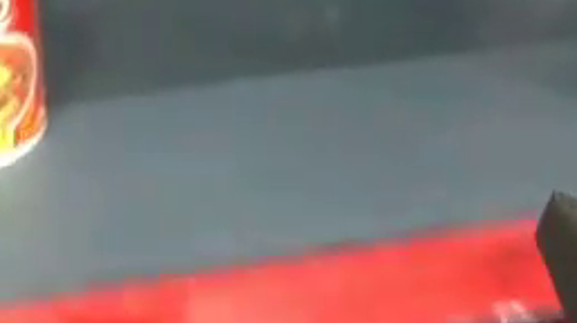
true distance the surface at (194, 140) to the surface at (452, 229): 0.115 metres.
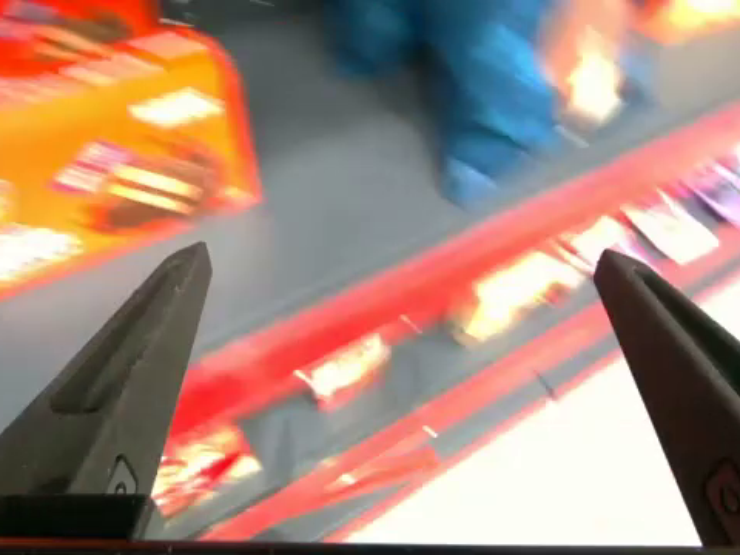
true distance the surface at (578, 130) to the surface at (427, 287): 0.179 metres.
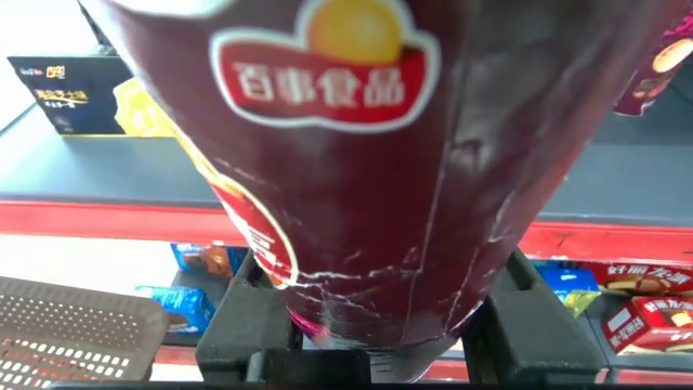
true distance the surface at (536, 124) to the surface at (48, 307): 0.446 metres.
